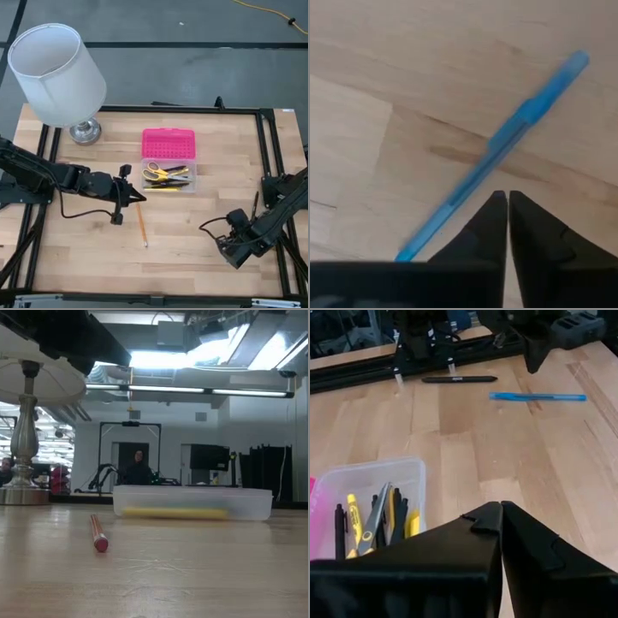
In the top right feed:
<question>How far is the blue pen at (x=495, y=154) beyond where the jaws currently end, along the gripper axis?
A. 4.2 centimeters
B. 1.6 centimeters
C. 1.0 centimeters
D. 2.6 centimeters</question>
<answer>A</answer>
